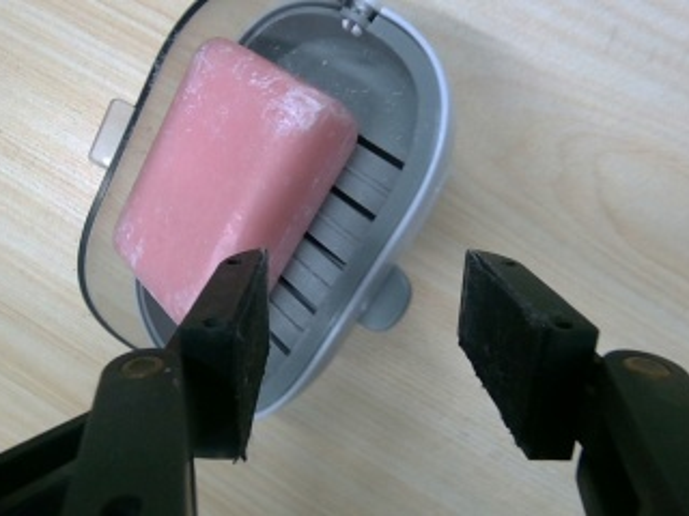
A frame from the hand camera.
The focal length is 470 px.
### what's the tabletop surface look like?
It has a pale wood-grain pattern.

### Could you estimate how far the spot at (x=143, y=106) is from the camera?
~18.4 centimetres.

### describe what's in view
A pink bar sits at an angle in an open grey slotted dish on a light wood-look surface, with two black gripper fingers in the foreground.

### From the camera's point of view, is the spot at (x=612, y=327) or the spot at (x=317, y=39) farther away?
The spot at (x=612, y=327).

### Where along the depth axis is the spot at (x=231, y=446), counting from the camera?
~7.6 centimetres.

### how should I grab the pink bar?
Grip it gently but firmly across its opposite sides, since it looks like soap and could slip or dent, and keep the fingers clear of the dish rim.

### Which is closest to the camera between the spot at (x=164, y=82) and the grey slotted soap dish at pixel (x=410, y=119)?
The grey slotted soap dish at pixel (x=410, y=119).

